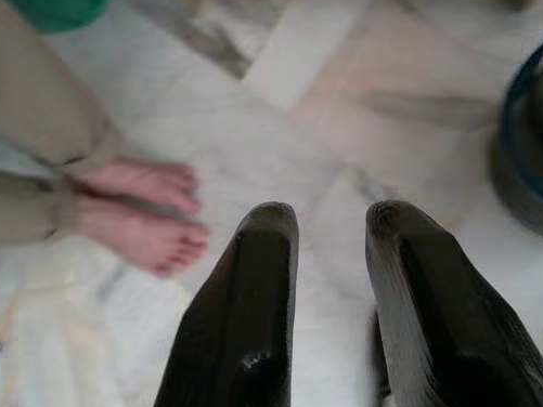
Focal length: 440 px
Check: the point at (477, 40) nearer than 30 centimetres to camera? No.
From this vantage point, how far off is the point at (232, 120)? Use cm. 74.4 centimetres from the camera.
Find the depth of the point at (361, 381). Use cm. The camera is 63.1 centimetres from the point at (361, 381).
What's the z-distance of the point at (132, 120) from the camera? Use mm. I'd say 797 millimetres.
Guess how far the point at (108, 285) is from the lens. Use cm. Roughly 73.6 centimetres.
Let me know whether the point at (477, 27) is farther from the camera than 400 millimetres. Yes.
